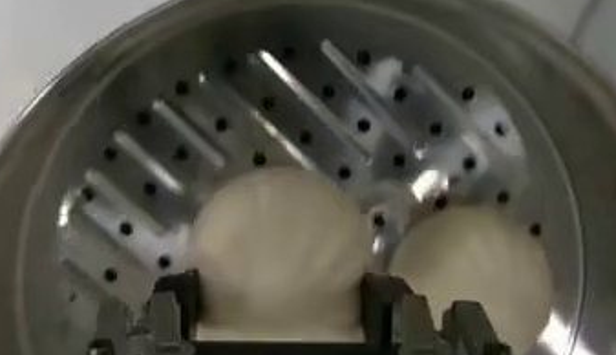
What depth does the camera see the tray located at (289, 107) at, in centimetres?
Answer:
28.5 cm
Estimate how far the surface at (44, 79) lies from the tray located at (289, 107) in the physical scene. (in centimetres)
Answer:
21.9 cm
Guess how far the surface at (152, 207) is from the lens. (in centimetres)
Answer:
28.4 cm
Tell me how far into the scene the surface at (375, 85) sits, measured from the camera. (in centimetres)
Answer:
29.0 cm
